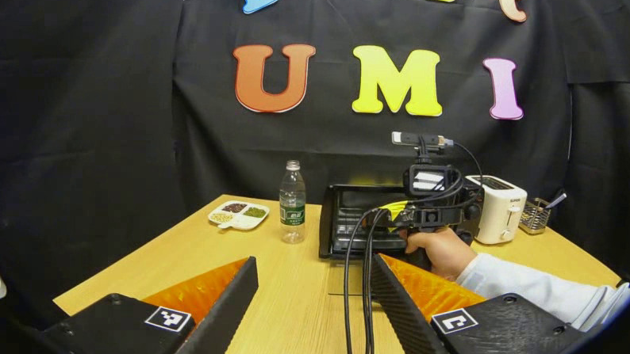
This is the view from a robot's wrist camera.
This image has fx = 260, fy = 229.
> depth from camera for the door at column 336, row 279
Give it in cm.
43.8 cm
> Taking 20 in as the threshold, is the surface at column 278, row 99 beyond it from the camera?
yep
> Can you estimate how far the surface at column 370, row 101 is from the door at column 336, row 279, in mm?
652 mm
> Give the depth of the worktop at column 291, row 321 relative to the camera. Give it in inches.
12.8 in
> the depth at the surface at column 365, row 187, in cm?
44.8 cm
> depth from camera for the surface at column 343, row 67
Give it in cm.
79.6 cm
